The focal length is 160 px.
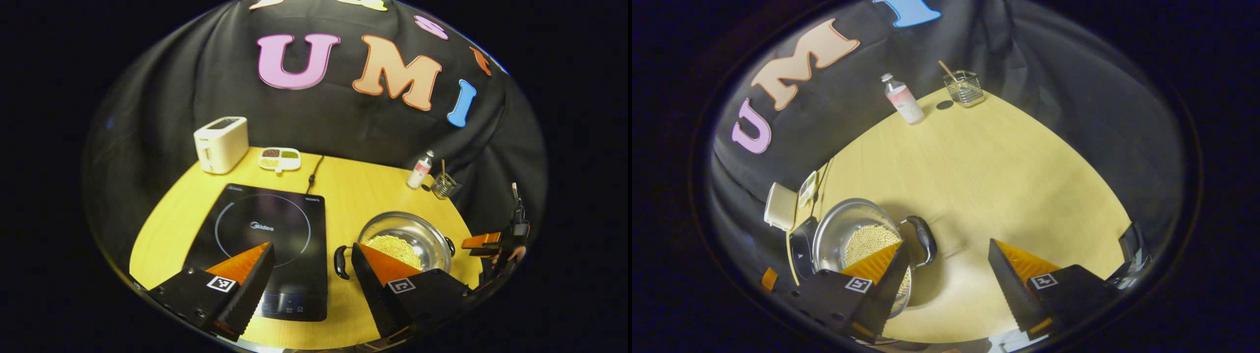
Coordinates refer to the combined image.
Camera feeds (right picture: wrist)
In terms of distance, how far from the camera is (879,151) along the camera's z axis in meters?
0.434

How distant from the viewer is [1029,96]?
547 millimetres

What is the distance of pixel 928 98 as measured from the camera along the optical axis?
0.503 meters

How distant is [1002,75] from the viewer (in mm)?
521

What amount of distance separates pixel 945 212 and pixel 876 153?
0.308 metres

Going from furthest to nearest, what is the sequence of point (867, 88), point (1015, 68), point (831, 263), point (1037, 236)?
point (1015, 68) > point (867, 88) > point (831, 263) > point (1037, 236)

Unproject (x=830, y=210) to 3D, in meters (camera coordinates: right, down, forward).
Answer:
(-0.235, 0.068, 0.252)

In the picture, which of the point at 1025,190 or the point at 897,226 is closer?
the point at 1025,190

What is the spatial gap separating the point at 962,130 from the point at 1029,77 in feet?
1.654

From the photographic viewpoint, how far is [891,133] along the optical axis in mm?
461

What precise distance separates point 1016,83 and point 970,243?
2.383 feet

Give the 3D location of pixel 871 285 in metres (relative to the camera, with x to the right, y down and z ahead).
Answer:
(-0.044, 0.069, 0.064)

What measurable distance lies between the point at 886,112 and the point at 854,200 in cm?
43.3

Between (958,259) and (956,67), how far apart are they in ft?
2.181

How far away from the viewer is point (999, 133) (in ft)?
1.036

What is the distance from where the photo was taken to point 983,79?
0.524 m

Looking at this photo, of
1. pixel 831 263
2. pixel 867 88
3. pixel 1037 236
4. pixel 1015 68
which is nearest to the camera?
pixel 1037 236

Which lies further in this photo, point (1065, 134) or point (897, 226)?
point (1065, 134)

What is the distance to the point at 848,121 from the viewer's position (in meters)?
0.473

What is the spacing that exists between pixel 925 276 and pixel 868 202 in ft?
0.559

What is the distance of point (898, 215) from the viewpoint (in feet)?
0.978

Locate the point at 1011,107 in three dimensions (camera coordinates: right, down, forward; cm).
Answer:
(16.7, -21.7, 34.5)

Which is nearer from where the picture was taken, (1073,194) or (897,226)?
(1073,194)
